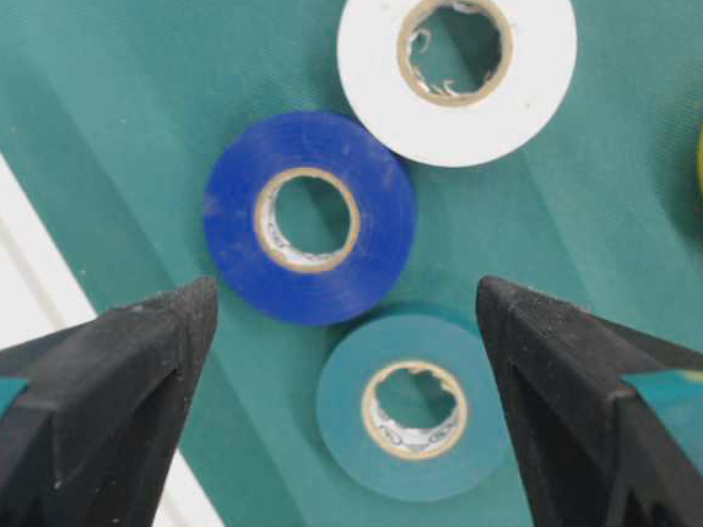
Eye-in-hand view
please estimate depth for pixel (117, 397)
11.0 centimeters
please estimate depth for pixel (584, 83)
26.7 centimeters
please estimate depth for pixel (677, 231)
27.2 centimeters
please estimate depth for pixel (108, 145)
29.2 centimeters
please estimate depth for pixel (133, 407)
11.8 centimeters
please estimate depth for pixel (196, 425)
31.1 centimeters
